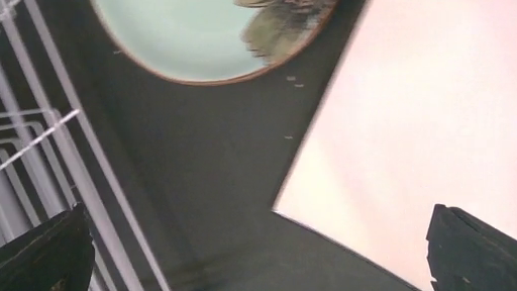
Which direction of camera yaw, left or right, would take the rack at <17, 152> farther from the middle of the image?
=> right
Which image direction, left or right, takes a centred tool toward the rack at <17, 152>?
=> left
